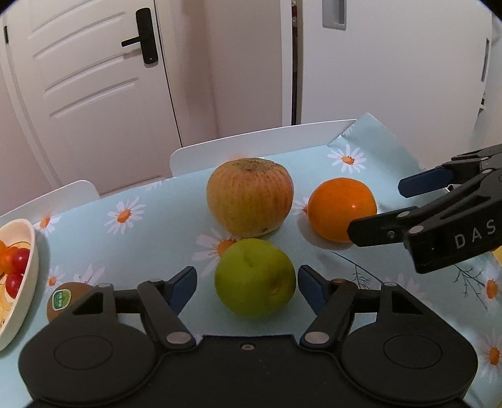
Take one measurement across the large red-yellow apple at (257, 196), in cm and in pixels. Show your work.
Real size ~ 7.0 cm
Edge pixels: (207, 201), (294, 193)
Apparent size = sqrt((294 - 207)**2 + (201 - 193)**2) = 87 px
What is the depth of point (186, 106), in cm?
100.4
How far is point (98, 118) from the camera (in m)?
0.88
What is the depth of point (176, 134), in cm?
108.8
